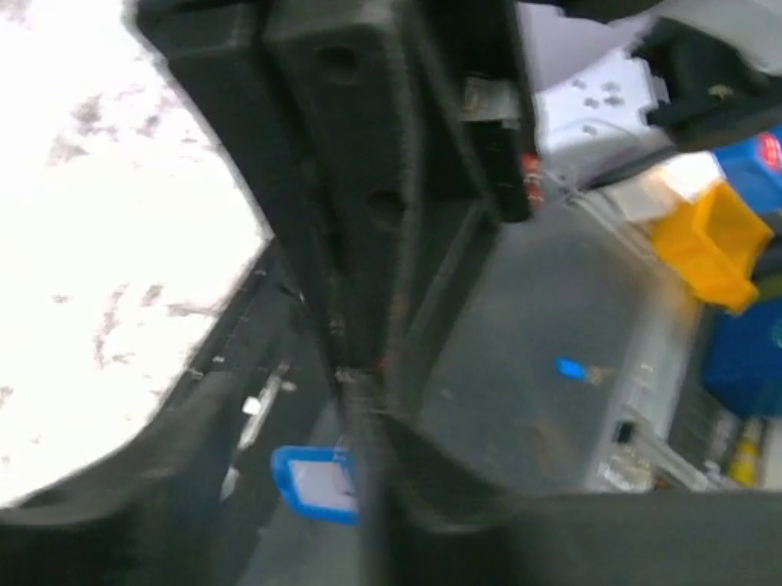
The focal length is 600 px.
For the fingers to line up with the blue plastic key tag at (311, 476), the hand should shift 0.5 cm right.
